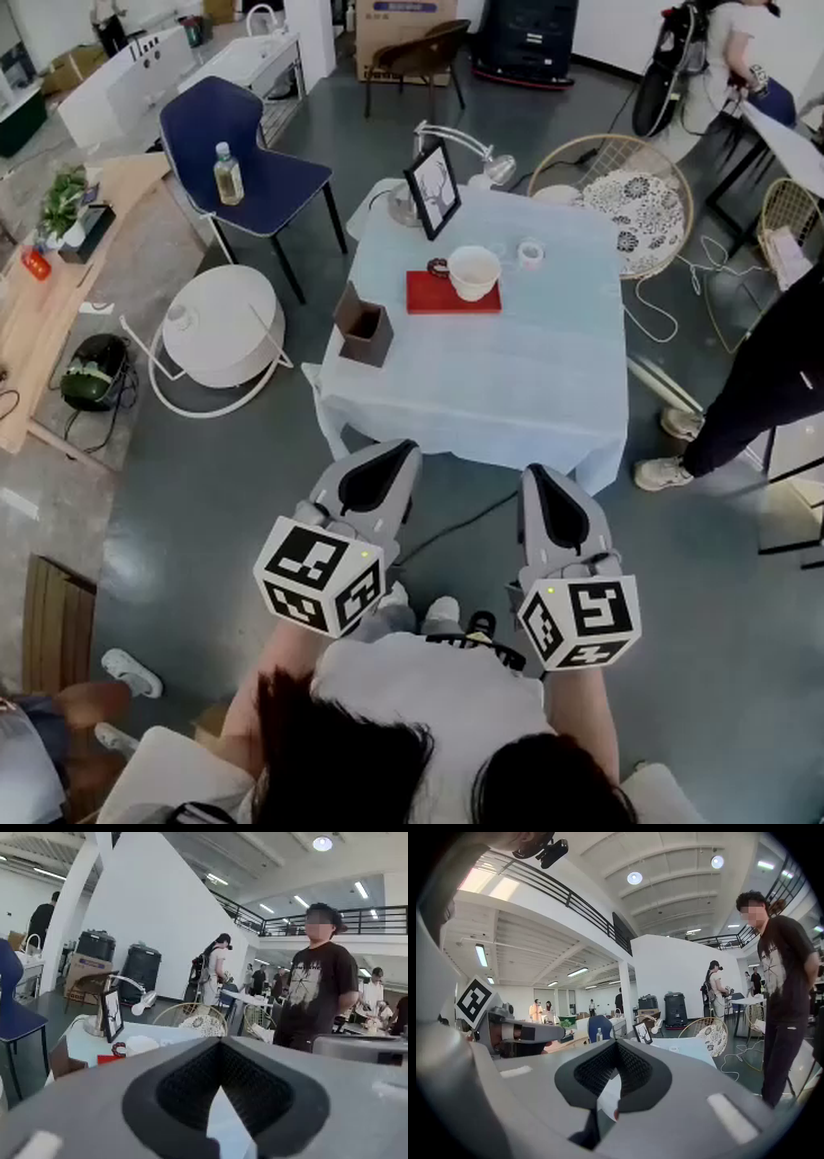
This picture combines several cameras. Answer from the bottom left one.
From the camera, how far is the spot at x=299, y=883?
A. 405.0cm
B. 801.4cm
A
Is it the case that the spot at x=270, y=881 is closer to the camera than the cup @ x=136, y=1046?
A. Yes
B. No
B
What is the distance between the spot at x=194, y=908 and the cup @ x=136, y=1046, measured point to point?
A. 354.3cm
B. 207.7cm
A
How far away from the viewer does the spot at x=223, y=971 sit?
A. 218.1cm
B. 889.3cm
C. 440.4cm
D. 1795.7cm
A
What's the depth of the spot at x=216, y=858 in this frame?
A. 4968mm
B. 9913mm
A
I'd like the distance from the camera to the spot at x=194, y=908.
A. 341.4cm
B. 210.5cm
A
